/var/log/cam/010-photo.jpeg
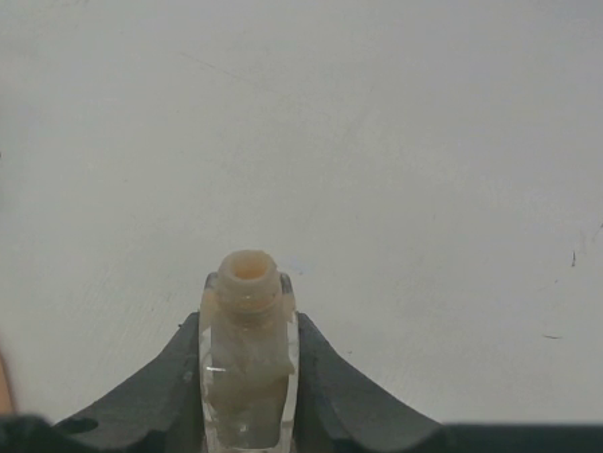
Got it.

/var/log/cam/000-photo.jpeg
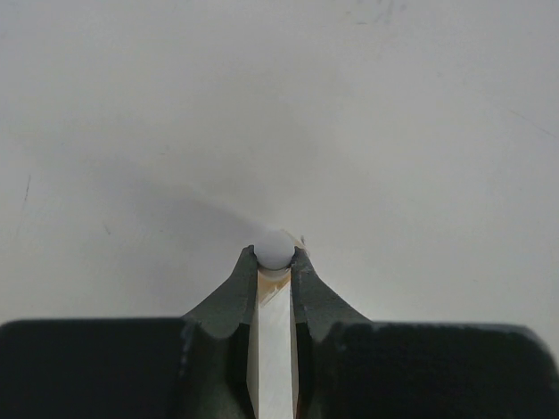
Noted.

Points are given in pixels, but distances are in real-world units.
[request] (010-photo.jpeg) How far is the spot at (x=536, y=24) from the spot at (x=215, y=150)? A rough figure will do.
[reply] 320 mm.
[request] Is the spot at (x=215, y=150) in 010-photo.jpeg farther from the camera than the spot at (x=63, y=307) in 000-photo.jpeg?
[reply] Yes.
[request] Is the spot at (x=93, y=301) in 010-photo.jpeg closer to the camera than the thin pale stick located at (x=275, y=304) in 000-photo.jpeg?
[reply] No.
